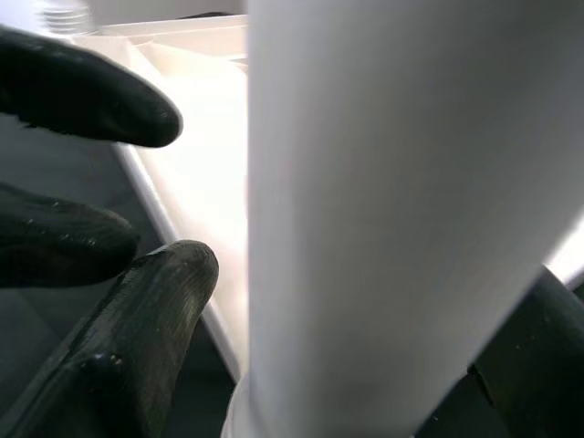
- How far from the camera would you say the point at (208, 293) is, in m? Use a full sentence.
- The point at (208, 293) is at a depth of 0.088 metres.
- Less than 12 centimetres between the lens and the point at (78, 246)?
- Yep
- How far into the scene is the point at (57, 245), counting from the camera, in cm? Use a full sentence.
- The point at (57, 245) appears at a camera distance of 7.6 centimetres.
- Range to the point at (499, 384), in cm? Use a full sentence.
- The depth of the point at (499, 384) is 7.2 centimetres.
